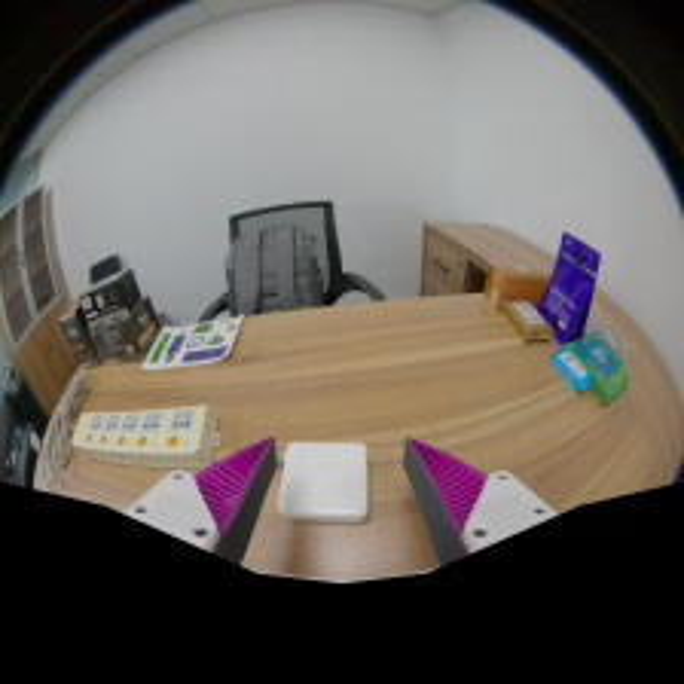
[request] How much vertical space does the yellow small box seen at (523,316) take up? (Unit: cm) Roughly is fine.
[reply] 3
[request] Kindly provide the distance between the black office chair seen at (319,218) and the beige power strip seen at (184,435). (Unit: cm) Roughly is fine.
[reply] 90
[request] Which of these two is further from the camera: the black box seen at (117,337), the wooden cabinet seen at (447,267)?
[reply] wooden cabinet
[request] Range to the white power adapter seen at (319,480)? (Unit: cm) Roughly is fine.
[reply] 22
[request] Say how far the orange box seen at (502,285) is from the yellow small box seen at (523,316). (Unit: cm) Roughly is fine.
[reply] 9
